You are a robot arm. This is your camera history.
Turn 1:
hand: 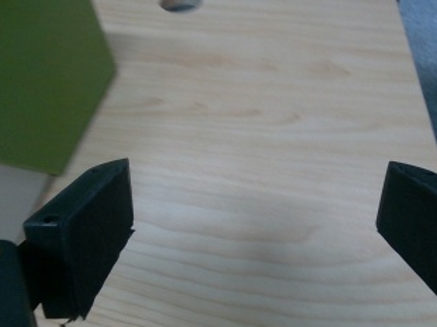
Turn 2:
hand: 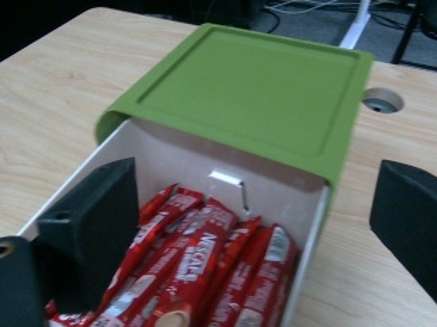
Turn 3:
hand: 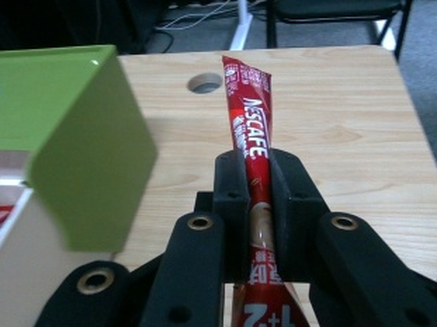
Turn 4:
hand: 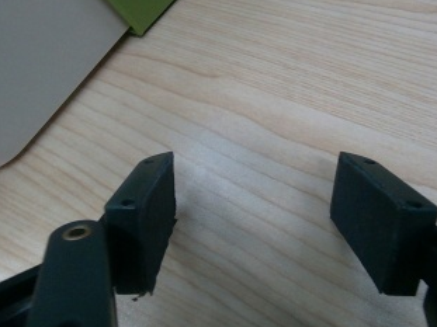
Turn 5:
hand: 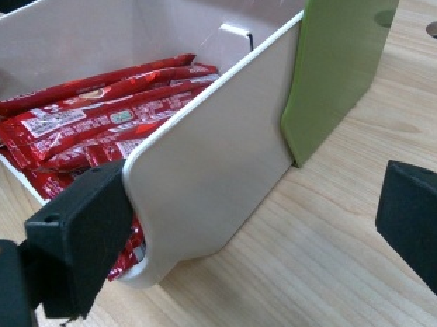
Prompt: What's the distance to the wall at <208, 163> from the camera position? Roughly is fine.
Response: 0.11 m

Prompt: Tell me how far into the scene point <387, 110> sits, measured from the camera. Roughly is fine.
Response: 0.25 m

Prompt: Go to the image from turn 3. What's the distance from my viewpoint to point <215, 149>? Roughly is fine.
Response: 0.33 m

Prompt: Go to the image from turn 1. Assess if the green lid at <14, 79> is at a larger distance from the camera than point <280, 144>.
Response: Nope

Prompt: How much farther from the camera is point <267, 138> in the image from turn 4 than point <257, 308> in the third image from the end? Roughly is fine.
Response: 0.05 m

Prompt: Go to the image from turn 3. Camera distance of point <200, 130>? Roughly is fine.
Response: 0.36 m

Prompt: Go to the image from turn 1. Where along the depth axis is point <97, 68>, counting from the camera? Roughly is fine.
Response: 0.25 m

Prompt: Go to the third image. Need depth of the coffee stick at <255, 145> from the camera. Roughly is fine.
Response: 0.11 m

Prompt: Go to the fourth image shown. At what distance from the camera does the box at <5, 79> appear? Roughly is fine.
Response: 0.11 m

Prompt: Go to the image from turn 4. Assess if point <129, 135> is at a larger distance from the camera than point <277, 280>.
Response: Yep

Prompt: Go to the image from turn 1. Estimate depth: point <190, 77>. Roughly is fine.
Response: 0.28 m

